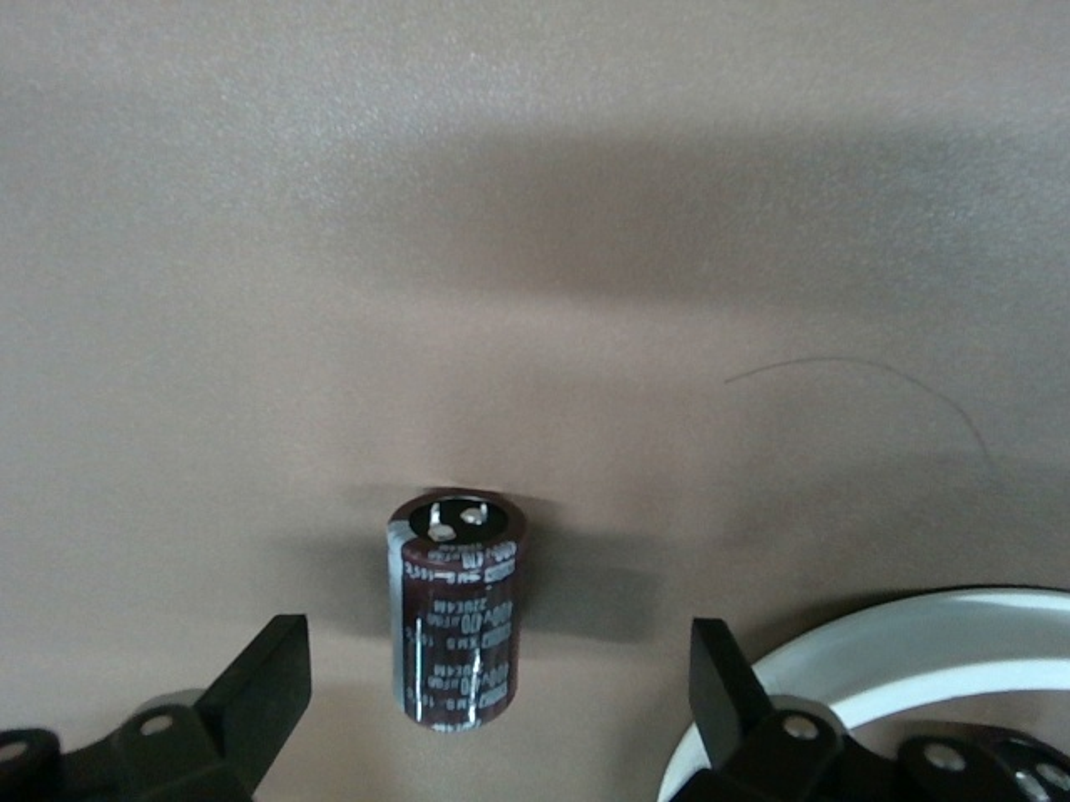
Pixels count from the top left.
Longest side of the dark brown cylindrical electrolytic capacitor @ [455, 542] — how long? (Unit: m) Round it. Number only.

0.05

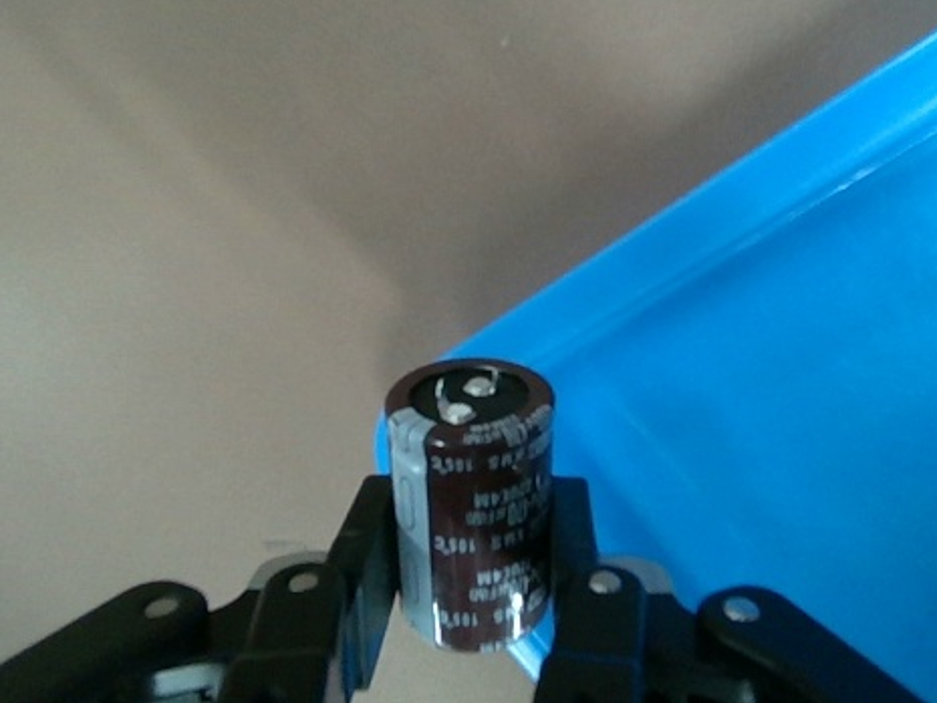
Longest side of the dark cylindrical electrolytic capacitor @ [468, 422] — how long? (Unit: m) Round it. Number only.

0.05

